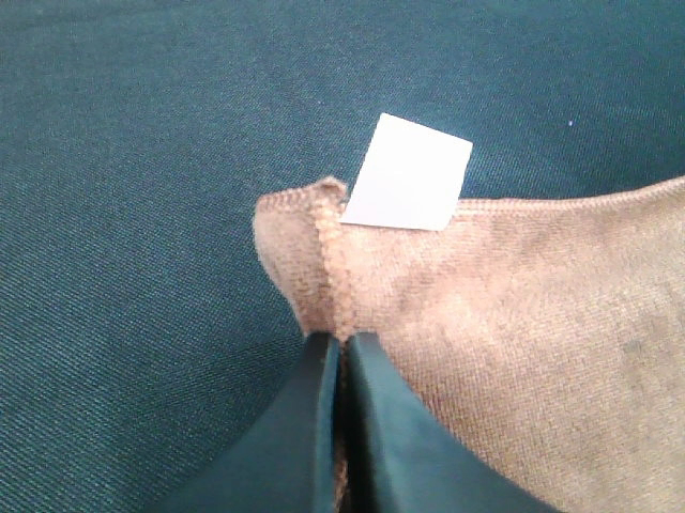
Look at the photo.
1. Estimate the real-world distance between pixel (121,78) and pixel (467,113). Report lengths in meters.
0.235m.
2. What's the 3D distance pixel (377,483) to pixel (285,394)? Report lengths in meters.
0.027m.
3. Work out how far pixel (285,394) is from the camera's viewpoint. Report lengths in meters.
0.089m.
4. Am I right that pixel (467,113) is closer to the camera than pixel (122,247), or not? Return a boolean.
False
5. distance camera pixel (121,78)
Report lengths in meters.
0.362m.
